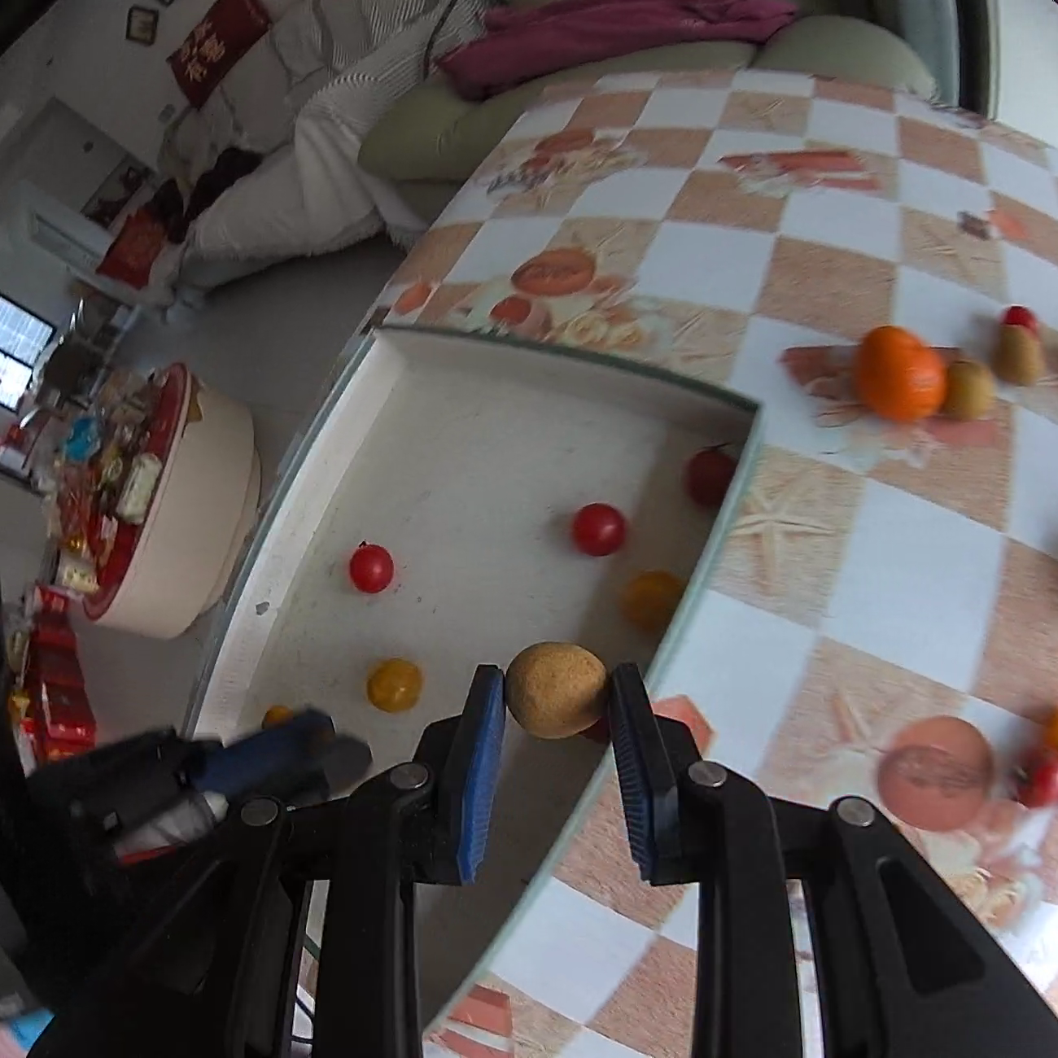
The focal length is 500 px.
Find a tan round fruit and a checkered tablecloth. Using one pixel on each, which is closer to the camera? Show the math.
Tan round fruit: pixel (557, 690), depth ≈ 11.6 cm
Checkered tablecloth: pixel (852, 570), depth ≈ 15.7 cm
Depths: 11.6 < 15.7
Closer: tan round fruit
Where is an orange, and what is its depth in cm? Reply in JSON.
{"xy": [898, 373], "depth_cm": 13.7}
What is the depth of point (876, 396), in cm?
14.7
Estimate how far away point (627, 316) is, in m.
0.222
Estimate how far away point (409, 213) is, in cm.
89.5
